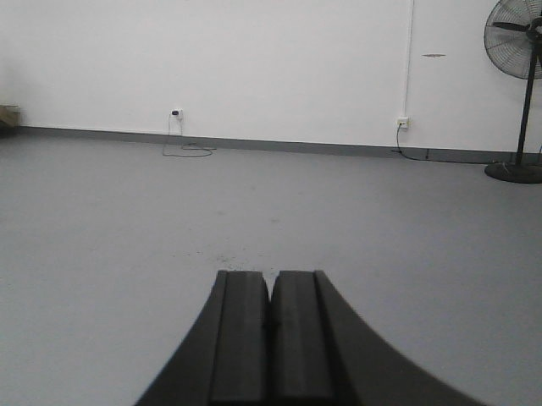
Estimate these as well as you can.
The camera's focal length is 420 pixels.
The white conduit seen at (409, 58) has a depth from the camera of 3.18 m.
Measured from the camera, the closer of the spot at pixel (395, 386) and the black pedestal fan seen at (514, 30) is the spot at pixel (395, 386).
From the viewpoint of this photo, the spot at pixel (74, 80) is 4.26 m away.
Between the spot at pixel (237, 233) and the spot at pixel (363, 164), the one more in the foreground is the spot at pixel (237, 233).
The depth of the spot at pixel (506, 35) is 2.82 m.
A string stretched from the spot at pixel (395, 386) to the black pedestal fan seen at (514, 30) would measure 3.32 m.
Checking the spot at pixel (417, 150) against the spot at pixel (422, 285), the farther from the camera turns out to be the spot at pixel (417, 150).
